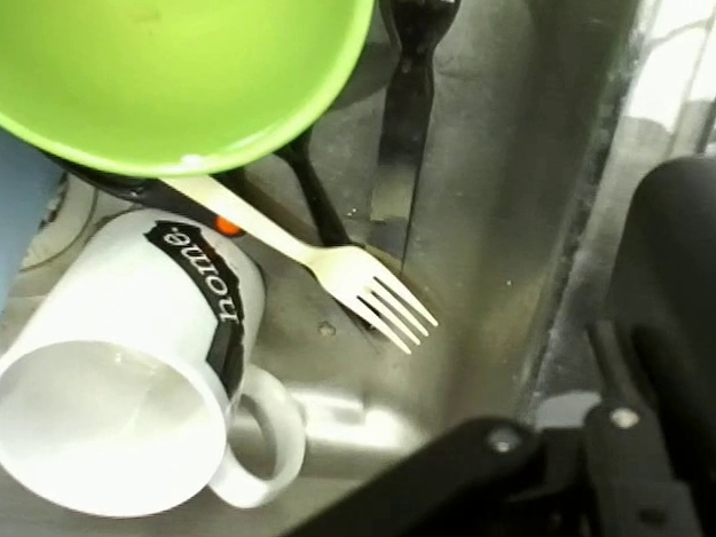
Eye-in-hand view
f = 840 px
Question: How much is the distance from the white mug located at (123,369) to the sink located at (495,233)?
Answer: 15.5 cm.

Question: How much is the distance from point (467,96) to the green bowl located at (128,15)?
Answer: 13.2 cm.

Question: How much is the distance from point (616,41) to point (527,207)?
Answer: 8.7 cm.

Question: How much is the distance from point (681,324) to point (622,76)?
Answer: 11.5 cm.

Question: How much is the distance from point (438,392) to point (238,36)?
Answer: 19.0 cm.

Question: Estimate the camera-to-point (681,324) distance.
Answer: 12.5 cm.

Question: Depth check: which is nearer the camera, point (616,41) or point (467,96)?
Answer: Point (616,41).

